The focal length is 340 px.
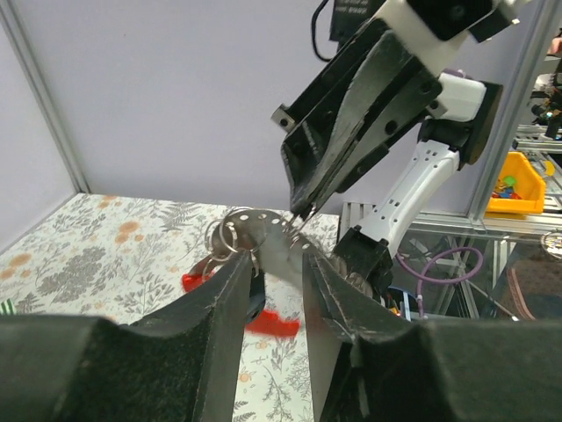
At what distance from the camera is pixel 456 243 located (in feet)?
2.548

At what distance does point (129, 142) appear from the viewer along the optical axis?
0.860 metres

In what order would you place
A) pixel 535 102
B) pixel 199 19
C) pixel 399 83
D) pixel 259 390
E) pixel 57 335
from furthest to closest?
pixel 535 102, pixel 199 19, pixel 259 390, pixel 399 83, pixel 57 335

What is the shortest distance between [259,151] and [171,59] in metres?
0.271

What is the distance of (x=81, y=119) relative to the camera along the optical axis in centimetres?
84.6

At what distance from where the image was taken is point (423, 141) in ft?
1.774

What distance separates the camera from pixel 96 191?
3.191 ft

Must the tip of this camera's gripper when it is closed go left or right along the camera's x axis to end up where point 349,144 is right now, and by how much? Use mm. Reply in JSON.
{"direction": "right", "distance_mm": 43}

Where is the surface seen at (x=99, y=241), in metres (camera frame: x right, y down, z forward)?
(-0.408, 0.057, 0.753)

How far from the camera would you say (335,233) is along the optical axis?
751 mm

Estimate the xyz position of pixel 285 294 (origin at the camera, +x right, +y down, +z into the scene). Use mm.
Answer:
(4, 142, 615)

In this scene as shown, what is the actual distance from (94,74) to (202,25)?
29.3 cm

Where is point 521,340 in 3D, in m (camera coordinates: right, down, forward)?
(0.023, 0.012, 0.032)

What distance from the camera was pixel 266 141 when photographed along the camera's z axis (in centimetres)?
79.2

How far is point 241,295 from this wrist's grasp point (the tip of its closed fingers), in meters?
0.043

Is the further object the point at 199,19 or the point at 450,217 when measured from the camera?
the point at 450,217

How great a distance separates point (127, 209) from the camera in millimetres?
852

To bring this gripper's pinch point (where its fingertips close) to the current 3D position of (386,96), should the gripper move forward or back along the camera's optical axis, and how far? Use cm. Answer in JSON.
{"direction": "forward", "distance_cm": 5.7}

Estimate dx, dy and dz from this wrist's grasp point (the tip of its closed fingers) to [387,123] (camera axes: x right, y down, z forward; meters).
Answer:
(0.068, -0.075, 0.060)

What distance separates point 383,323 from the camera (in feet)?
0.239

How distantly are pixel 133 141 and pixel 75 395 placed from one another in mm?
924

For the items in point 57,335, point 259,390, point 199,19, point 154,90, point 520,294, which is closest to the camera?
point 57,335

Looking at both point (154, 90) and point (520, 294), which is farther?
point (154, 90)

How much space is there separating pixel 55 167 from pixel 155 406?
1031 millimetres

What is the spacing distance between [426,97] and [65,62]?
33.57 inches

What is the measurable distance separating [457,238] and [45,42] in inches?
40.23

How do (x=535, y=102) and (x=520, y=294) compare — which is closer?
(x=520, y=294)
